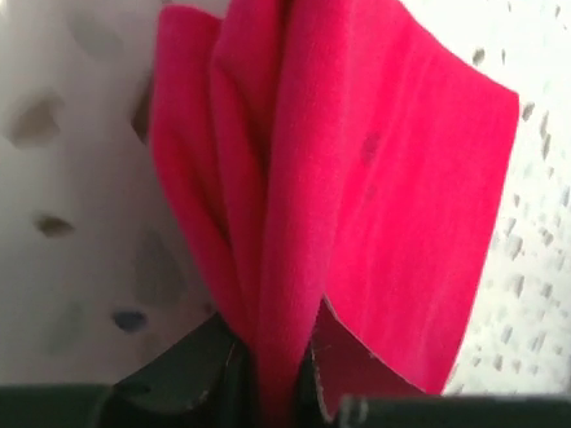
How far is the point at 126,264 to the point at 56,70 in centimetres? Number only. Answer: 5.4
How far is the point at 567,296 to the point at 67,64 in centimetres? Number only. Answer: 58.6
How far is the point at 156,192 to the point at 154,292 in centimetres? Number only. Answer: 3.1
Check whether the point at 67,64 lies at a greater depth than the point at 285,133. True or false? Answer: true
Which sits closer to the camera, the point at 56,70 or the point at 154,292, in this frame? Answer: point at 56,70
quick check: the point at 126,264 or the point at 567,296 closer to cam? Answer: point at 126,264
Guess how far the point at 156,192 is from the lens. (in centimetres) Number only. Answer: 14.2
